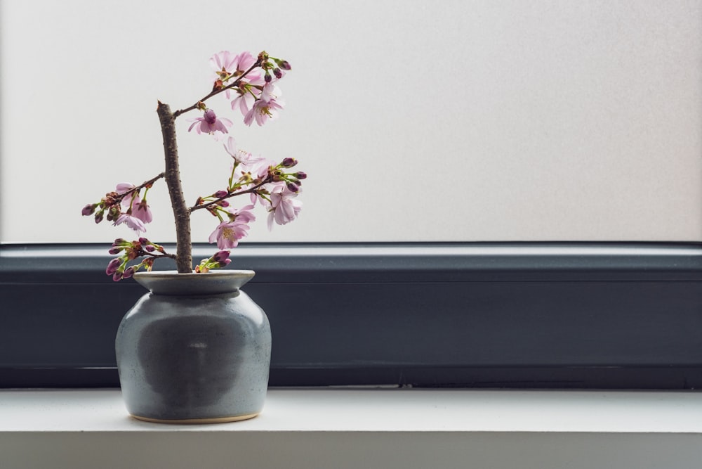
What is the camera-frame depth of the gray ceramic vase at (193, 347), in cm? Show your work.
Edge pixels: (114, 346), (271, 346)
Real size across the line of sight ~ 11.0 cm
Size in the image = 271 - 114 = 157 px
Focal length ~ 1690 px
Depth = focal length * real size / size in the image = 1690 * 11.0 / 157 = 118.4 cm
